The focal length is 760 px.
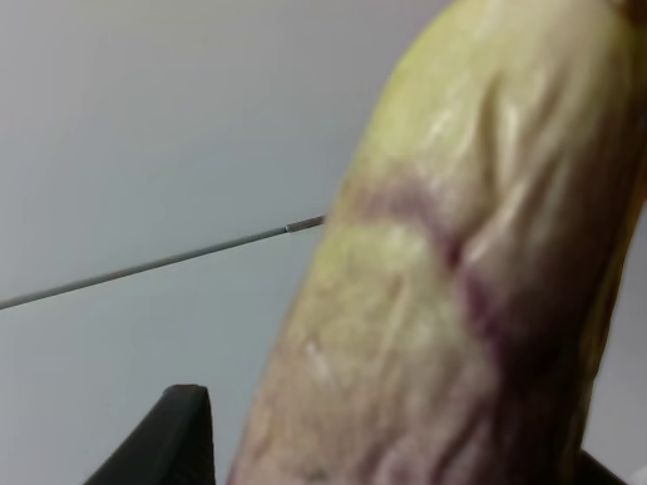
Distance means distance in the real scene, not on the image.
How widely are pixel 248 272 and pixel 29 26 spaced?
0.176 meters

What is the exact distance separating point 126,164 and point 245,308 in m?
0.096

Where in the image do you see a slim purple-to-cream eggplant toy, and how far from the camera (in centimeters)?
(474, 270), 7.6 centimeters

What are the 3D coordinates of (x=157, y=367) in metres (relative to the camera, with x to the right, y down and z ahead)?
(-0.077, 0.058, 0.351)

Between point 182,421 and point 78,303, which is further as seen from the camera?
point 78,303

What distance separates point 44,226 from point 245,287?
10.0cm

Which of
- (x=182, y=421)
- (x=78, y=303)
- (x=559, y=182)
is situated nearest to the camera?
(x=559, y=182)

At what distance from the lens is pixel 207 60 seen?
419 millimetres

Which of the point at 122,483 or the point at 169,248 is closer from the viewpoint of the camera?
the point at 122,483

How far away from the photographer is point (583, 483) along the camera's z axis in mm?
84

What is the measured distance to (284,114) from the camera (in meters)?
0.415

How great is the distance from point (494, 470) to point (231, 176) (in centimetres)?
32.9

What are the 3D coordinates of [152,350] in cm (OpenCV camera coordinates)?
(-8.0, 5.0, 35.4)

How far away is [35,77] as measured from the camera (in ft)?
1.299

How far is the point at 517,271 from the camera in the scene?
0.076 metres

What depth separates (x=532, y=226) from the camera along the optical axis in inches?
2.98

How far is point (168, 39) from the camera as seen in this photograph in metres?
0.419

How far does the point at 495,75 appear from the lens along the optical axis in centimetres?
7.6
